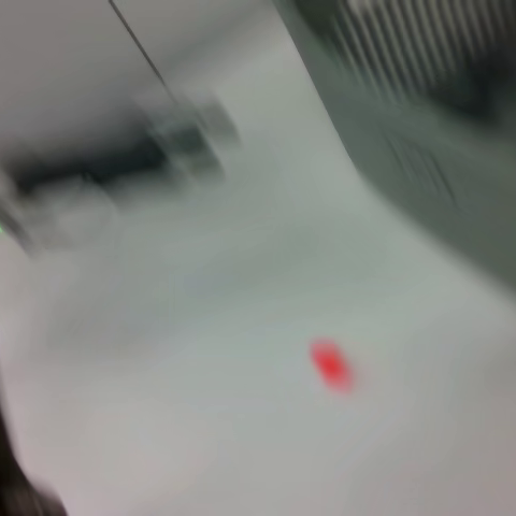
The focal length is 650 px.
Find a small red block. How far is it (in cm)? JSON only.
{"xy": [330, 367], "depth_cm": 40.6}
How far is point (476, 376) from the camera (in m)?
0.366
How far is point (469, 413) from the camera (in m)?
0.355
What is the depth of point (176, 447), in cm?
42.0
